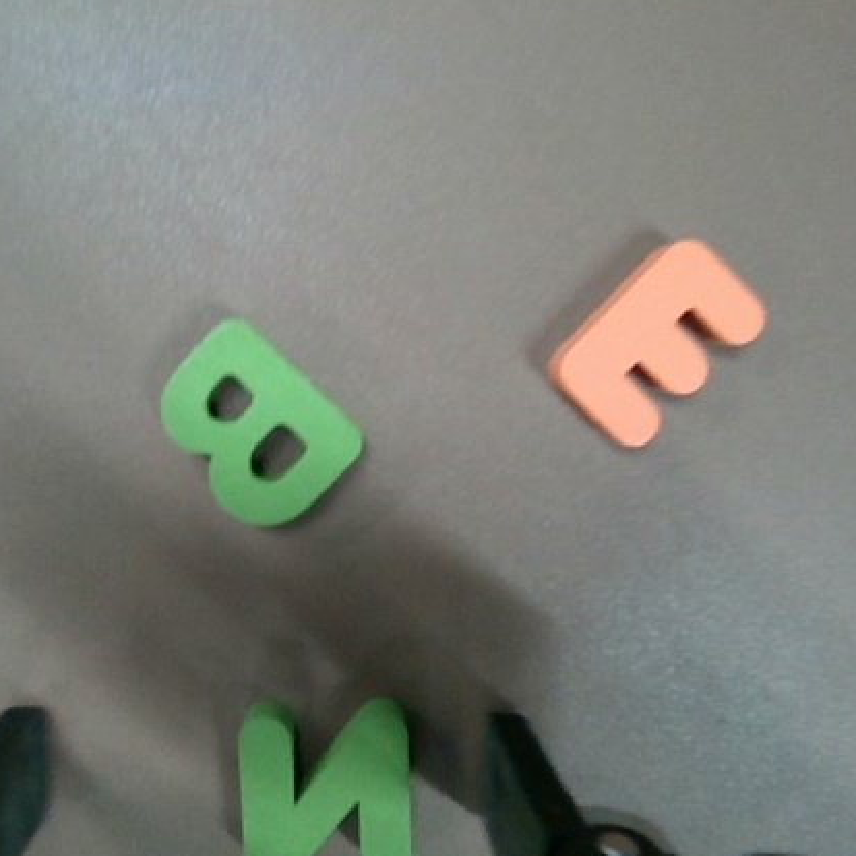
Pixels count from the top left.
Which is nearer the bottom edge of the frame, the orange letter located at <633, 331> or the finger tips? the finger tips
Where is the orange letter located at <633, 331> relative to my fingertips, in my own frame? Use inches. right 2.4 inches, up 3.3 inches, back 1.0 inches
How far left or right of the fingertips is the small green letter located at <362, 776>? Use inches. right 0.7 inches
